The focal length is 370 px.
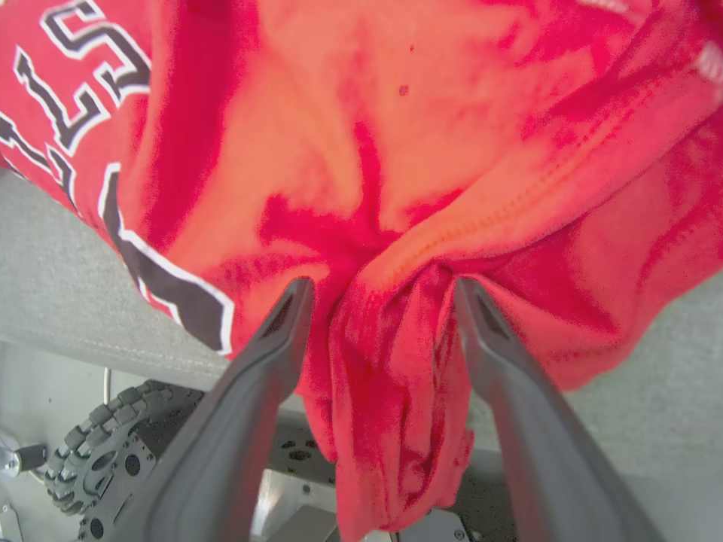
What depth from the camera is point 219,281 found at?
5.33 inches

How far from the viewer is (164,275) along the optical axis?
145 mm

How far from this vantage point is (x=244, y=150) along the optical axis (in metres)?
0.136

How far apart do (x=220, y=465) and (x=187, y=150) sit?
0.118 m

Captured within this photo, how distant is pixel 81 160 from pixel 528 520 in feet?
0.669

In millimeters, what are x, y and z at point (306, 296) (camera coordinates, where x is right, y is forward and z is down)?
(-14, 96, 7)

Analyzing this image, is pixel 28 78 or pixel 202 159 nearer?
pixel 202 159

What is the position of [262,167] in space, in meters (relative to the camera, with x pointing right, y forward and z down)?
(-0.035, 0.131, -0.037)

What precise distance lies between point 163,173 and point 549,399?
14.5cm

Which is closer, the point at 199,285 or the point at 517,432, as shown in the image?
the point at 517,432

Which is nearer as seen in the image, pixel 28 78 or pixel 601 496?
pixel 601 496

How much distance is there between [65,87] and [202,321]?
4.95 inches

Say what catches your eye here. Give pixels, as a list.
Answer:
- garment (426,113)
- knobbly wheel (103,444)

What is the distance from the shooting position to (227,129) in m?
0.140

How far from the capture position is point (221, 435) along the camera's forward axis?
66 millimetres

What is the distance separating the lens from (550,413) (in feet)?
0.215

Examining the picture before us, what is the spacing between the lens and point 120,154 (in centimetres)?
15.0

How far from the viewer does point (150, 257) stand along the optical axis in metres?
0.146
